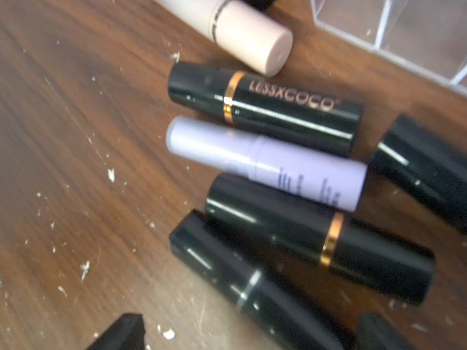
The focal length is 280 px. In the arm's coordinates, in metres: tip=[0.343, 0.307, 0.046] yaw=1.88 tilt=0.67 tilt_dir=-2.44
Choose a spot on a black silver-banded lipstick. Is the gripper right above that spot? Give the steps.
Black silver-banded lipstick: at (256, 294)
Spot straight below the gripper: (245, 319)
Error right in the picture: about 0.005 m
Error up in the picture: about 0.008 m
Picture right, in the arm's axes = (cos(yaw), sin(yaw)) = (cos(1.88), sin(1.88)) = (-0.304, 0.953)
Picture up, in the arm's axes = (-sin(yaw), cos(yaw)) = (-0.953, -0.304)
Move = error right * picture right + error up * picture up = 0.005 * (-0.304, 0.953) + 0.008 * (-0.953, -0.304) = (-0.009, 0.002) m
Goal = tip + move = (0.343, 0.307) + (-0.009, 0.002) = (0.334, 0.309) m
Distance to move = sqrt((-0.009)^2 + 0.002^2) = 0.009 m
Lined up (within 0.02 m)? 0.009 < 0.02, so yes
